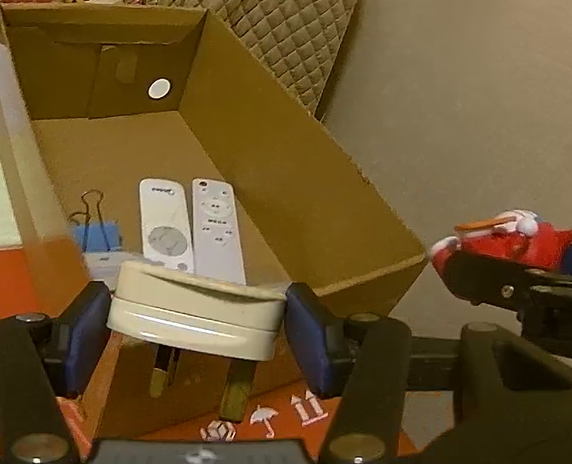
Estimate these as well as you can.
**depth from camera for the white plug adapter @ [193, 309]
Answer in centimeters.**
14.0 cm

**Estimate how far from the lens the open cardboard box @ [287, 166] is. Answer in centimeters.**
44.9 cm

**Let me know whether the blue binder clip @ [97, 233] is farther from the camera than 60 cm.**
no

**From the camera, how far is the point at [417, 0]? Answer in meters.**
0.880 m

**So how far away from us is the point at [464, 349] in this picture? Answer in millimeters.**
96 mm

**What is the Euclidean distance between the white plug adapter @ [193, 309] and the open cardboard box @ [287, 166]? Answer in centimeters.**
31.8 cm

